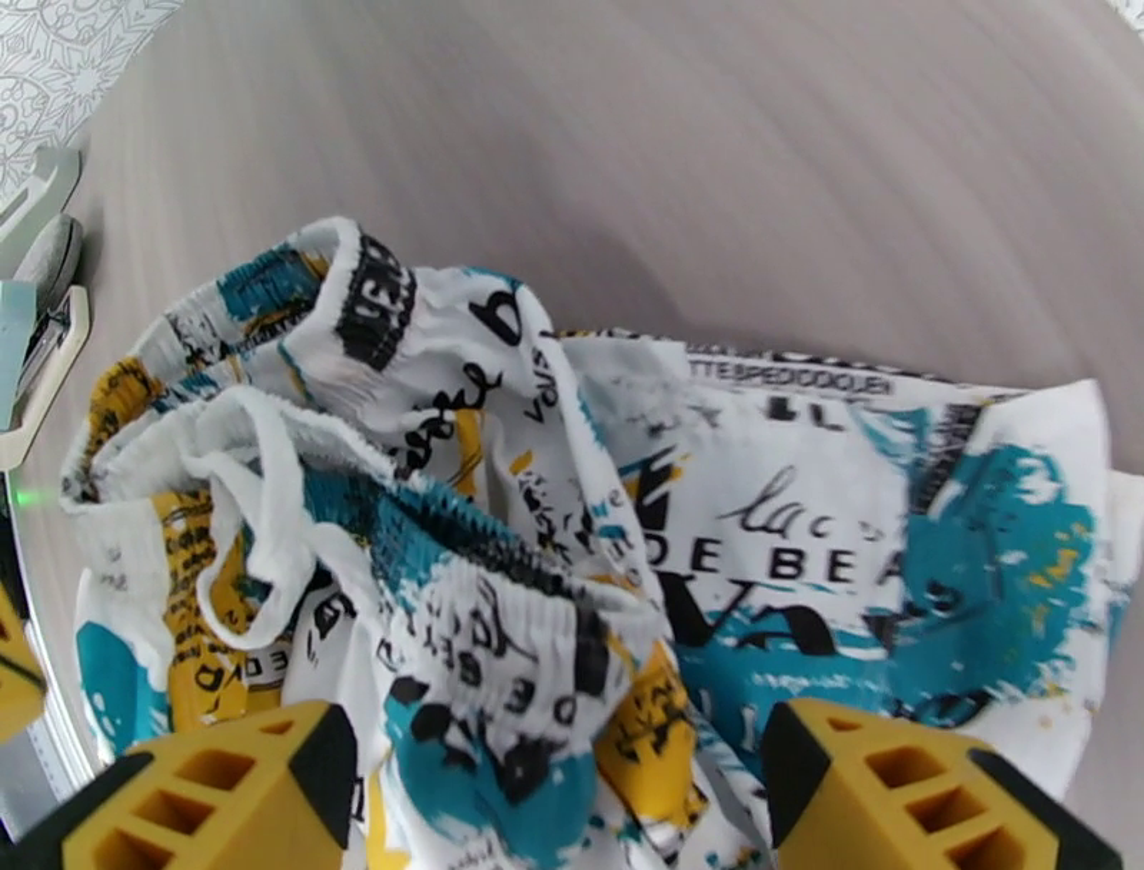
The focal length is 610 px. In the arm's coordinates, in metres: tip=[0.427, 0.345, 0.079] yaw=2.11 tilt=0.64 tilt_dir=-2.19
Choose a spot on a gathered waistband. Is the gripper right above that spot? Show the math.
Gathered waistband: at (471, 600)
Spot straight below the gripper: (597, 719)
Offset right in the picture ≈ -0.022 m
Offset up in the picture ≈ 0.022 m
Picture right, in the arm's axes = (cos(yaw), sin(yaw)) = (cos(2.11), sin(2.11)) = (-0.513, 0.858)
Picture up, in the arm's axes = (-sin(yaw), cos(yaw)) = (-0.858, -0.513)
Move = offset right × picture right + offset up × picture up = -0.022 × (-0.513, 0.858) + 0.022 × (-0.858, -0.513) = (-0.008, -0.030) m
Goal = tip + move = (0.427, 0.345) + (-0.008, -0.030) = (0.419, 0.315) m
Distance to move = √((-0.008)² + (-0.030)²) = 0.031 m
Lined up (within 0.02 m)? 0.031 ≥ 0.02, so no
